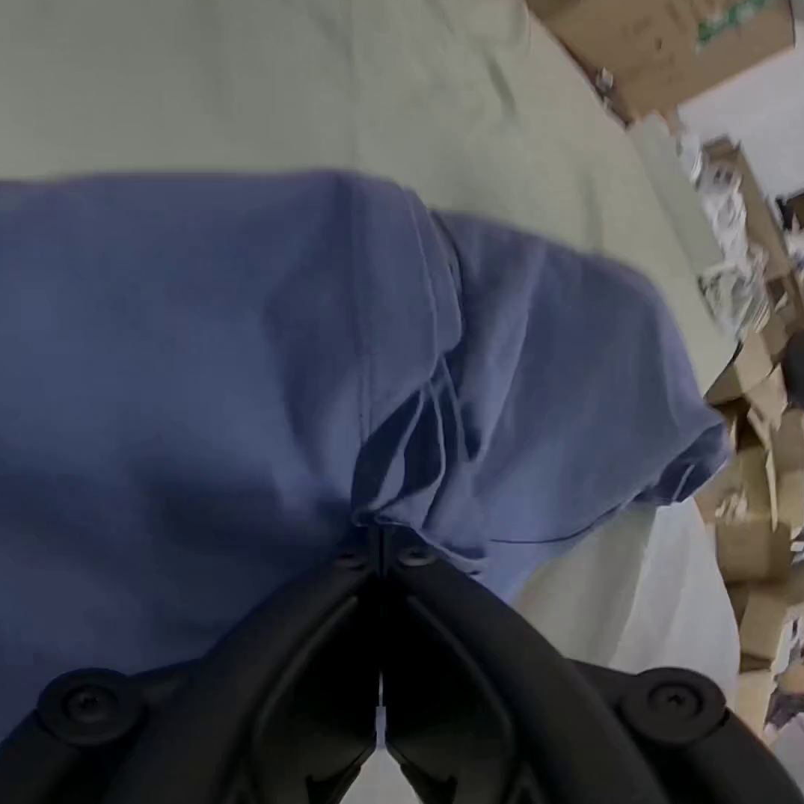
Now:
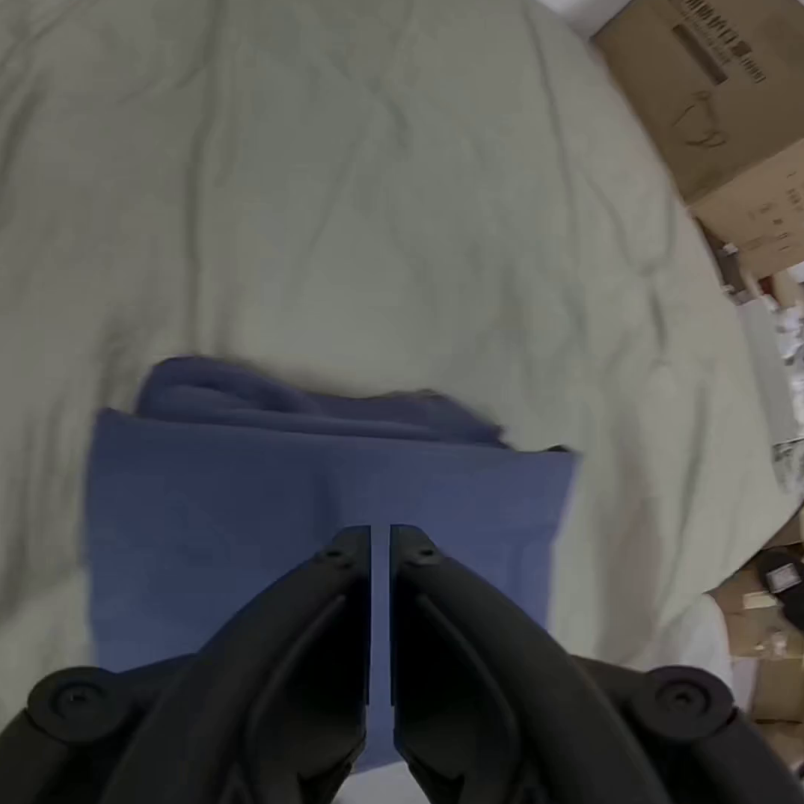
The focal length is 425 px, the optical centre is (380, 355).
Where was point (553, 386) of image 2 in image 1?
[279, 86]
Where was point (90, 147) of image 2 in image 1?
out of view
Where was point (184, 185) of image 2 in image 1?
out of view
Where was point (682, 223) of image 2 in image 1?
[538, 33]
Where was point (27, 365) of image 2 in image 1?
out of view
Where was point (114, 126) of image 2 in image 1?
out of view
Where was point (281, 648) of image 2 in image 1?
on the gripper
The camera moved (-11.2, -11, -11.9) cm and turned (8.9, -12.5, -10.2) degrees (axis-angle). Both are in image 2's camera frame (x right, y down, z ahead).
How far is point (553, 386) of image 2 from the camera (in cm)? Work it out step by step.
Same point in image 1: (279, 86)
Lens distortion: too large to triangulate
Depth by eye ≈ 28.7 cm
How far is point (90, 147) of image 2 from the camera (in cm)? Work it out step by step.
Same point in image 1: out of view, so can't triangulate
Depth by eye ≈ 18.6 cm
